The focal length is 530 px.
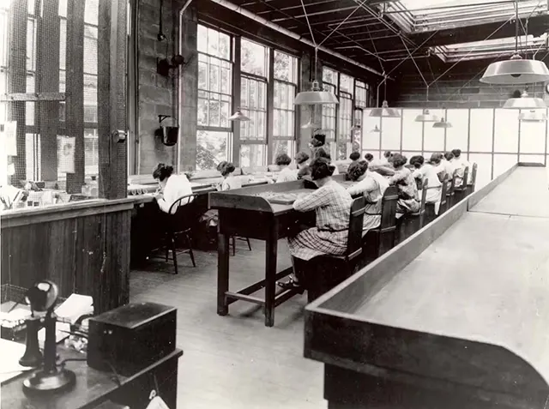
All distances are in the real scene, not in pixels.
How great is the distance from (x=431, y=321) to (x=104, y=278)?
2431 mm

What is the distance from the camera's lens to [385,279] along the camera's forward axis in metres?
1.80

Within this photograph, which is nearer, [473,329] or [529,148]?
[473,329]

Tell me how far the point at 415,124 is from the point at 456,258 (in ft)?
37.5

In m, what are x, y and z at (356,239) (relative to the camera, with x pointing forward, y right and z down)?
(3.71, 0.58, 0.25)

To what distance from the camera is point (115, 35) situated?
3330 mm

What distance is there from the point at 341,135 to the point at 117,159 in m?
9.50

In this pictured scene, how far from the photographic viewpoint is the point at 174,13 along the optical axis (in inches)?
265

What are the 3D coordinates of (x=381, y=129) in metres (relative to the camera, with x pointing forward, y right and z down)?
(12.96, 2.63, -1.84)

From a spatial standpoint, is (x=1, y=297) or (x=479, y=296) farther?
(x=1, y=297)

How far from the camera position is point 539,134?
12062mm

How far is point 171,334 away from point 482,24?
30.3 feet

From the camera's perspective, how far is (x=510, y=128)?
40.4ft

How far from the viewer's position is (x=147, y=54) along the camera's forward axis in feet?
20.8

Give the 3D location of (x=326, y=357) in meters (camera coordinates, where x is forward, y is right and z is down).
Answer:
(1.15, 0.11, 0.33)

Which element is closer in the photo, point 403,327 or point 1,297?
point 403,327

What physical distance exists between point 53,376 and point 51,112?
9.57 ft

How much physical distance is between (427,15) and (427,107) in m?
4.23

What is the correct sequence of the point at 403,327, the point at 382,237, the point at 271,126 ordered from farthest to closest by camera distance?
the point at 271,126 → the point at 382,237 → the point at 403,327

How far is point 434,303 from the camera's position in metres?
1.60

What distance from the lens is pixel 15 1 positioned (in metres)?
3.80

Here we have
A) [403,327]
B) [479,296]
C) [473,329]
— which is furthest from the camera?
[479,296]

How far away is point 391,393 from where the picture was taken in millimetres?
1137
